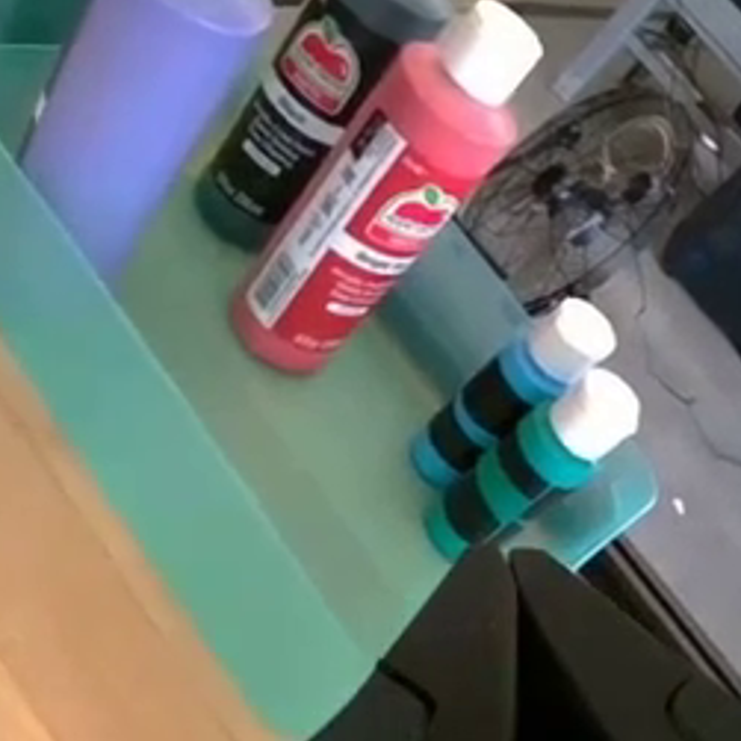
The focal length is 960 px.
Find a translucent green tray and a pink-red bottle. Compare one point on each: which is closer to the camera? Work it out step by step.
Translucent green tray: pixel (281, 577), depth: about 27.3 cm
Pink-red bottle: pixel (432, 134), depth: about 32.1 cm
Compare the depths: 27.3 < 32.1
Closer to the camera: translucent green tray
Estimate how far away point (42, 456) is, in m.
0.317
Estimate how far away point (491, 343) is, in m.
0.433
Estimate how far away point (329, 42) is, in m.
0.360
